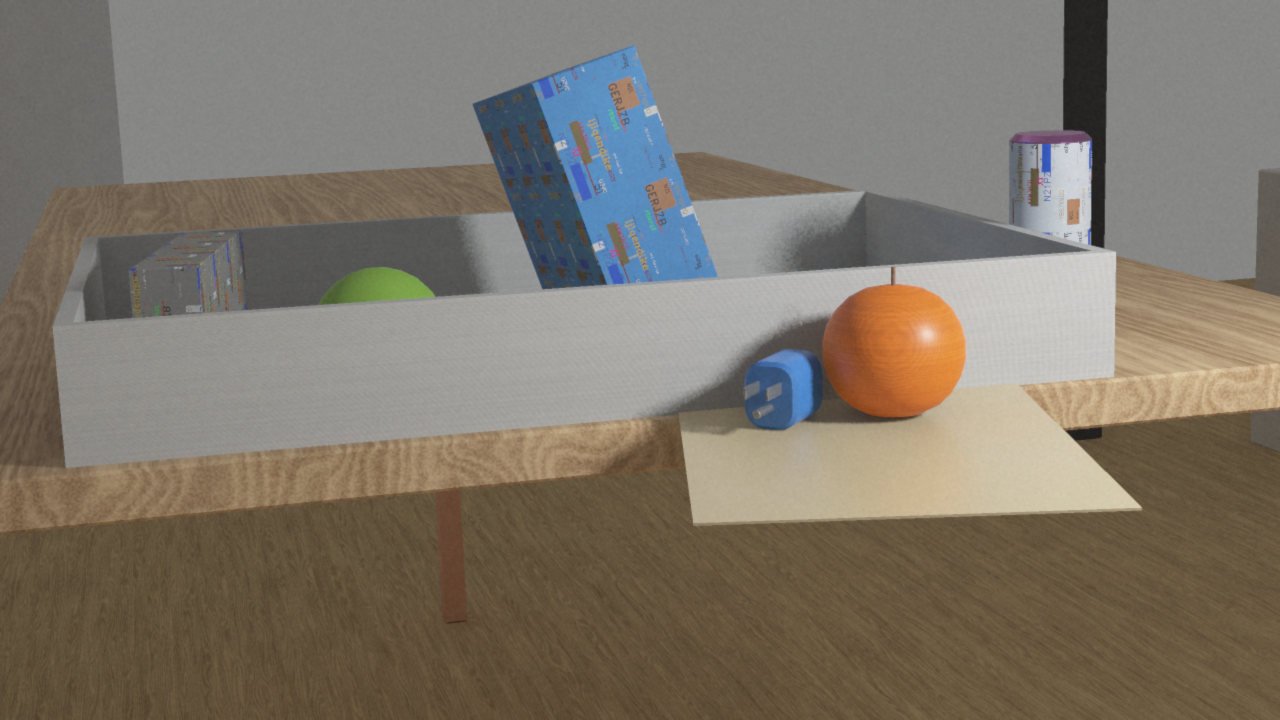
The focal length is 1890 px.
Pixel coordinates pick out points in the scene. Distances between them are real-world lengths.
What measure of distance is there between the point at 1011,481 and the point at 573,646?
2195 millimetres

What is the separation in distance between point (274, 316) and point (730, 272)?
0.537 m

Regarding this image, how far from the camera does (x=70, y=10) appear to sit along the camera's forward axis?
5790mm

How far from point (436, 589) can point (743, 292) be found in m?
2.370

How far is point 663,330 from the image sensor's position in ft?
3.449

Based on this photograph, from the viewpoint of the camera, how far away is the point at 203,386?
39.21 inches

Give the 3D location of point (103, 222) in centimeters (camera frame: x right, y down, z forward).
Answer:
(-60.3, -15.5, 212.3)

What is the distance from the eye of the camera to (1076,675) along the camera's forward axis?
2832 millimetres

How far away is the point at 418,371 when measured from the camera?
1022 mm

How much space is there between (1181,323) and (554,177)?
1.517 ft

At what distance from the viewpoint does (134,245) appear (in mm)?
1354

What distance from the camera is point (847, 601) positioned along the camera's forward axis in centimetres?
320.7

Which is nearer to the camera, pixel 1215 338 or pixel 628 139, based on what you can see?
pixel 628 139

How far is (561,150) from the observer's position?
108.0cm

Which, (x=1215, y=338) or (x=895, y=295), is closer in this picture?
(x=895, y=295)

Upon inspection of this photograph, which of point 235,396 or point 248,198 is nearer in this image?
point 235,396

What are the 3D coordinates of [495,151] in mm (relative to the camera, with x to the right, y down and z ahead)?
(-97, -139, 1262)
